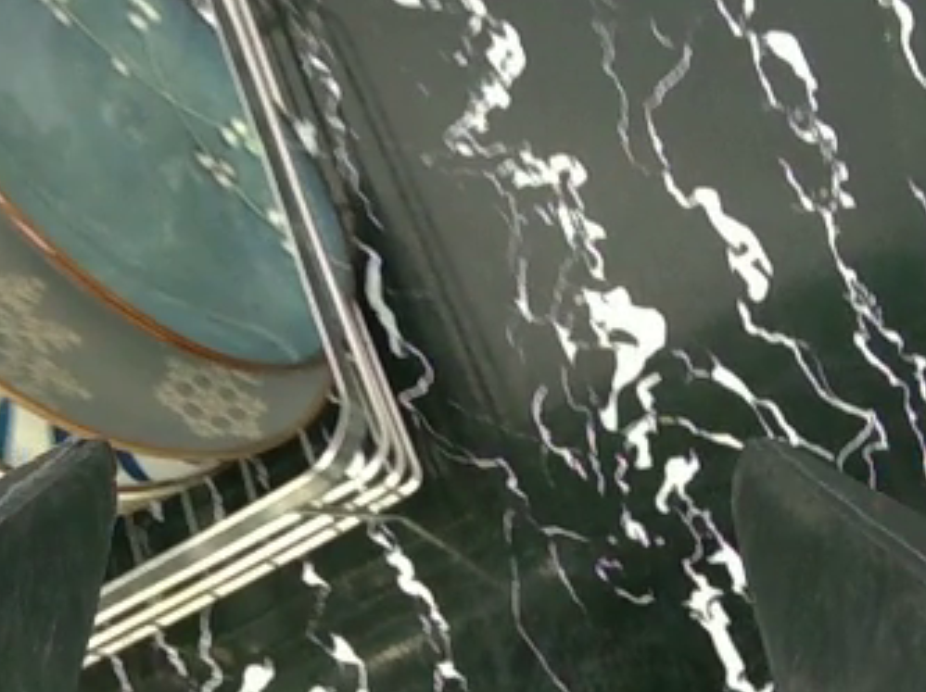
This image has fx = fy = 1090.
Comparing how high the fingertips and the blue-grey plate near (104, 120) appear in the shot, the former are lower.
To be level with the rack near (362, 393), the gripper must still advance 139 mm.
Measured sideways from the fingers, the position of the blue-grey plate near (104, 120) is 116 mm left.
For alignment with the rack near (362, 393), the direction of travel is left.
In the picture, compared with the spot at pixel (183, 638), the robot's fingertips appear higher.
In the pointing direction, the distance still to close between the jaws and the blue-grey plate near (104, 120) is 227 mm.
